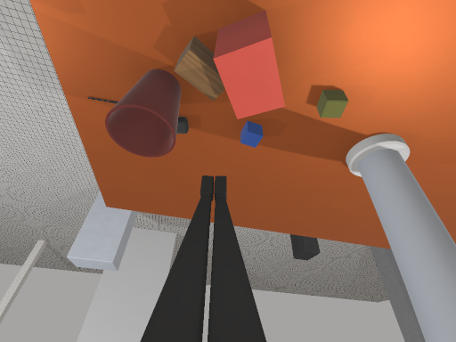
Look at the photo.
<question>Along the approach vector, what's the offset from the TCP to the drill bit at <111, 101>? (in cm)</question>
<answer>Approx. 18.8 centimeters.</answer>
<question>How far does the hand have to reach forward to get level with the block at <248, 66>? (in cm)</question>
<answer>Approx. 10.8 centimeters.</answer>
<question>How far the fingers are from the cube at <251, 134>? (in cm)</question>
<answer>Approx. 18.8 centimeters.</answer>
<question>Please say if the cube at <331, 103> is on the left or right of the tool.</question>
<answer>Right.</answer>
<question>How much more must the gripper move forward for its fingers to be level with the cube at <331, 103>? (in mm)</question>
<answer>Approx. 153 millimeters.</answer>
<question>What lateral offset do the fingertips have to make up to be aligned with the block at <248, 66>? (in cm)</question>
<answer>Right: 2.8 centimeters.</answer>
